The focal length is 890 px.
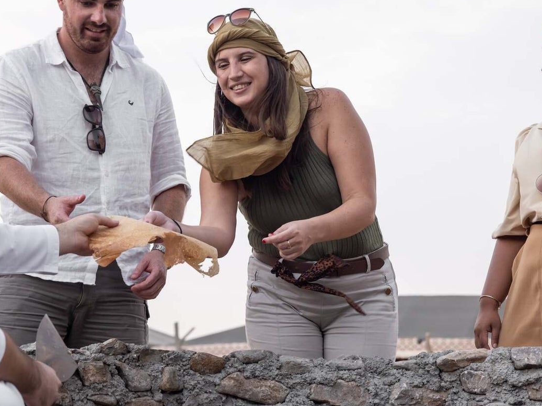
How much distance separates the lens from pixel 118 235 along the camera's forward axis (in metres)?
2.77

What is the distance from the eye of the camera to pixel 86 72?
12.2 ft

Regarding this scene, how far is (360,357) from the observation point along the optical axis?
11.2ft

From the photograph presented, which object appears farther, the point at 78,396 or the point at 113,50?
the point at 113,50

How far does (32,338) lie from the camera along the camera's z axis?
327 cm

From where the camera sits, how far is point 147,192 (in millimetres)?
3689

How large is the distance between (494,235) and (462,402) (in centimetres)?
74

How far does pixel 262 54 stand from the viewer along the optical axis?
344 centimetres

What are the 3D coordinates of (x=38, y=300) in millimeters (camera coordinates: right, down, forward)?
(-871, 365, 3303)

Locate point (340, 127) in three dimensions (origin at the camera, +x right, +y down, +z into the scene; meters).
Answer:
(0.26, -0.28, 3.39)

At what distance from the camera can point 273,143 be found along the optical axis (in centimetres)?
329

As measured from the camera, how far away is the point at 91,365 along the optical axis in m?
3.25

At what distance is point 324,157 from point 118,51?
110 cm

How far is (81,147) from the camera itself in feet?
11.8

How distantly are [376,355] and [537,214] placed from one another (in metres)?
0.81

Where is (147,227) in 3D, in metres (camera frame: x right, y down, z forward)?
(-0.40, 0.08, 2.89)

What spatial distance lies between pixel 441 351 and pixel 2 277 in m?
1.69

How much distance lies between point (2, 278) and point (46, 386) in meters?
1.10

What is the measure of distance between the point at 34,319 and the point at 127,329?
0.41 meters
